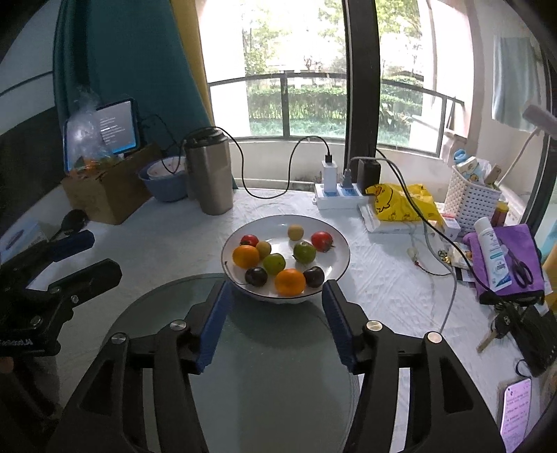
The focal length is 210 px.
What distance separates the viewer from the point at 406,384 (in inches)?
5.73

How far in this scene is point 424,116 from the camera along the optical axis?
4.706ft

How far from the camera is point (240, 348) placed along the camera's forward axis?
0.20 metres

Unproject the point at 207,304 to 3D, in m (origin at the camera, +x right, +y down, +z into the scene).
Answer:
(-0.032, 0.036, 0.094)

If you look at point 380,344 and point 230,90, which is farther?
point 230,90

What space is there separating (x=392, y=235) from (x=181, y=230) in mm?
397

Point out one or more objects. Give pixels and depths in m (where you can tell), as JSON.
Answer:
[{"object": "white basket", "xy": [473, 199]}, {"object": "power strip", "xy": [341, 195], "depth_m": 0.416}, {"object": "white plate", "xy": [272, 227], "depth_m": 0.358}, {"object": "purple cloth", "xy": [505, 258]}, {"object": "yellow bag", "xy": [404, 206], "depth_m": 0.319}]

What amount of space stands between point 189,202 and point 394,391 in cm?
51.5

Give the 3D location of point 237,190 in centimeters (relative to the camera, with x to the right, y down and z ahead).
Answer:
(-9.5, -9.4, 52.3)

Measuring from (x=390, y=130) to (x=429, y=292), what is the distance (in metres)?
1.95

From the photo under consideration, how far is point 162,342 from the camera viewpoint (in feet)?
0.21

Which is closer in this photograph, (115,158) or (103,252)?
(103,252)

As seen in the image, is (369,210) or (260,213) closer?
(369,210)

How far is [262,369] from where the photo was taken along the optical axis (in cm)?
18.4

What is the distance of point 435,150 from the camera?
1541 millimetres

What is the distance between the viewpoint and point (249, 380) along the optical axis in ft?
0.57

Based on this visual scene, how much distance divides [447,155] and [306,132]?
1361 mm

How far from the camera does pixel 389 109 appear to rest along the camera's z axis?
1.54m
